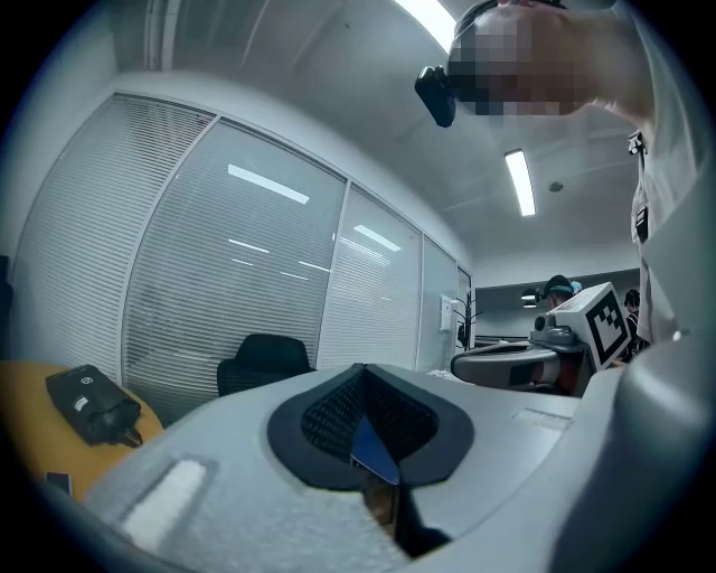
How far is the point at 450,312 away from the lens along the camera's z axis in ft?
6.72

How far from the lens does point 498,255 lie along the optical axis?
2.61 m

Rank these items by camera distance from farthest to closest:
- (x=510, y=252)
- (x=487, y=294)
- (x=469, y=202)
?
(x=487, y=294) > (x=510, y=252) > (x=469, y=202)

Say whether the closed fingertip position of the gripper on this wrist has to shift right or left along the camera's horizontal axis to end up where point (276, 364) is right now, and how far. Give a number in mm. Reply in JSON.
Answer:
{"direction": "left", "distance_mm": 405}

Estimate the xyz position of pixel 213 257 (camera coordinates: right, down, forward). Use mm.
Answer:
(-727, -137, 683)

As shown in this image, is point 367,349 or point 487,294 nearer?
point 367,349

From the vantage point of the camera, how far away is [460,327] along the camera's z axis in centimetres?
188.9

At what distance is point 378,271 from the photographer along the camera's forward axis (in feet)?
4.36

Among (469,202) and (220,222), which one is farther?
(469,202)

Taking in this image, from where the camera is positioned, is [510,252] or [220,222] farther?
[510,252]

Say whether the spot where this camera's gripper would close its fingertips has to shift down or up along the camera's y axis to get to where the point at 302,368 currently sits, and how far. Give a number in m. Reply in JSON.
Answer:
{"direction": "down", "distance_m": 0.352}

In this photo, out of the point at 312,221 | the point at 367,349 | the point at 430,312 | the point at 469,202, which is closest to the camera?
the point at 312,221

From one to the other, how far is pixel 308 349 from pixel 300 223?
776mm

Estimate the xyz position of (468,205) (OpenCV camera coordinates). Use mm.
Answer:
(1667, -1223, 2173)

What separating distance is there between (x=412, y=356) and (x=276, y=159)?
6.376 feet

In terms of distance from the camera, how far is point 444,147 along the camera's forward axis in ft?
4.94

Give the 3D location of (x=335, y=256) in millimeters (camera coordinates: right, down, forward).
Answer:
(-159, -190, 1104)

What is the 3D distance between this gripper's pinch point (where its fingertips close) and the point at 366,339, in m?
1.13

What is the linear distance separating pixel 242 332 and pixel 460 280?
2.85 metres

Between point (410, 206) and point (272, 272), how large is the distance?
1.57 m

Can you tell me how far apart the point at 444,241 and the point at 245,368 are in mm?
2514

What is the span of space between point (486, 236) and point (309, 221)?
10.540ft

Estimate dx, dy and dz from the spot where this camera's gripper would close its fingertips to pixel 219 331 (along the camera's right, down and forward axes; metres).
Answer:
(-0.688, 0.175, 0.563)

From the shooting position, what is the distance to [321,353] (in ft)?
3.19

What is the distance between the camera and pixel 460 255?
8.195ft

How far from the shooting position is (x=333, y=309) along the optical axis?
105.7 cm

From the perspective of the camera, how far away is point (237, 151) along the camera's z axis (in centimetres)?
74.5
